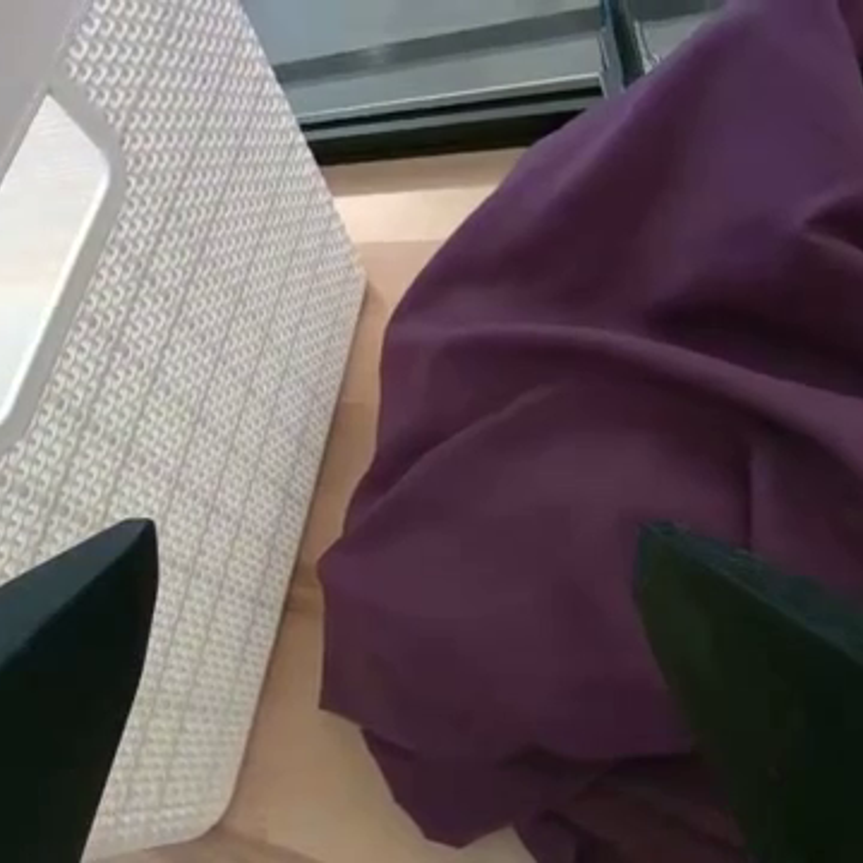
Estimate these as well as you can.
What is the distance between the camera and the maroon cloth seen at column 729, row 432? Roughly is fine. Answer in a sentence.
The maroon cloth seen at column 729, row 432 is at a depth of 199 millimeters.
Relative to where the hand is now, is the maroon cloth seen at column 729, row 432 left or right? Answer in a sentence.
To bring the tool in line with the maroon cloth seen at column 729, row 432, nudge it right.
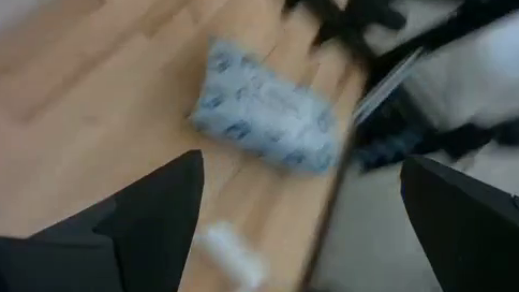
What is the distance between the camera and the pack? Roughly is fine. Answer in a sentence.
The pack is at a depth of 387 millimeters.
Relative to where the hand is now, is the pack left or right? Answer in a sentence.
To bring the tool in line with the pack, nudge it left.
